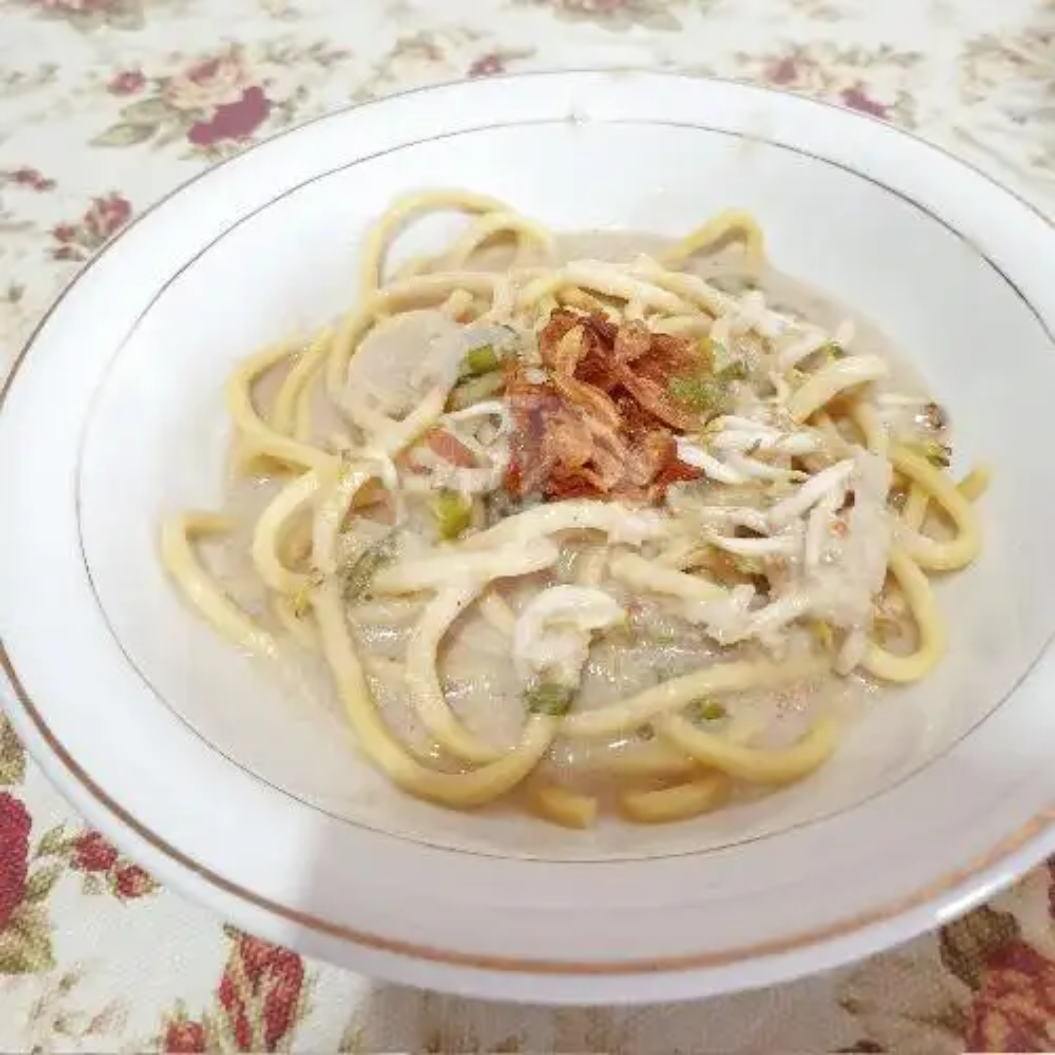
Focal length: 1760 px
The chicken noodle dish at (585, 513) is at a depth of 31.7 centimeters.
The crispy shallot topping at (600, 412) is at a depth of 32.4 centimeters.
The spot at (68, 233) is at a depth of 40.1 centimeters.
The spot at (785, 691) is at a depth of 30.9 centimeters.
